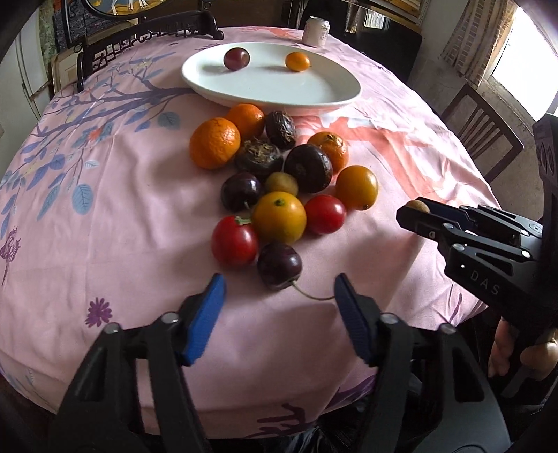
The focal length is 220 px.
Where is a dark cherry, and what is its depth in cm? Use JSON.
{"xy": [279, 266], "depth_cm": 11.6}
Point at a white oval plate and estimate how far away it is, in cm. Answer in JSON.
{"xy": [314, 93], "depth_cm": 25.9}
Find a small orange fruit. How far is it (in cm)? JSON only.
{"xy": [298, 61], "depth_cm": 27.4}
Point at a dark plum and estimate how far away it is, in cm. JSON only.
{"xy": [236, 59], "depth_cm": 24.5}
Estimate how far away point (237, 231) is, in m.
0.122
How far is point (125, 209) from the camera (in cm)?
14.4
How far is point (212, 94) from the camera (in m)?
0.182
